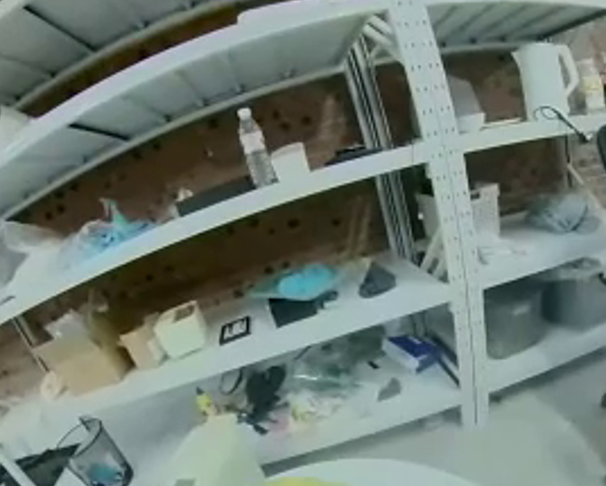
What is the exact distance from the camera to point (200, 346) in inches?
40.80

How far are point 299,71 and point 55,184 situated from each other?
3.650 feet

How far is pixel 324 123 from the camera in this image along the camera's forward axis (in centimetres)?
147.6

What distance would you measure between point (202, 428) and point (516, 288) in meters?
1.22

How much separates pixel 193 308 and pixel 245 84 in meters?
0.85

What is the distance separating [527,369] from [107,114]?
1.64 metres

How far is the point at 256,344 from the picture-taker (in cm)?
97.7

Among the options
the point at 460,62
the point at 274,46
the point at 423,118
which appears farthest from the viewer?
the point at 460,62

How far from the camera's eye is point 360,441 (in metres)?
1.15

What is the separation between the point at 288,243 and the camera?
154.6 cm

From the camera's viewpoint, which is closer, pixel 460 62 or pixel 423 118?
pixel 423 118

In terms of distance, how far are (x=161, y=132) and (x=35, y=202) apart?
0.72m

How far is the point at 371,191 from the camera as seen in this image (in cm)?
152.5

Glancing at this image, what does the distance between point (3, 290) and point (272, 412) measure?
3.564ft

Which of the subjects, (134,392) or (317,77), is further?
(317,77)

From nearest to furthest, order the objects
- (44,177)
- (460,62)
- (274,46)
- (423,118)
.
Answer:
(423,118) < (274,46) < (44,177) < (460,62)

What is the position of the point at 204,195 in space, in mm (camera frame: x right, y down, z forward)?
(-260, -132, 919)

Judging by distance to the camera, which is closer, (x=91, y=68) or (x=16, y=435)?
(x=16, y=435)

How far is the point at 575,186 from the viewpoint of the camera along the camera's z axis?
1445mm

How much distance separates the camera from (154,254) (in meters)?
1.49

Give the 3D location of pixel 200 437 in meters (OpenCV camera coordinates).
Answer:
(-0.325, 0.582, 0.903)

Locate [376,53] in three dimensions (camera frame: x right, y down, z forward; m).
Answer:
(0.276, -0.747, 1.312)

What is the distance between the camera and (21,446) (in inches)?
61.04
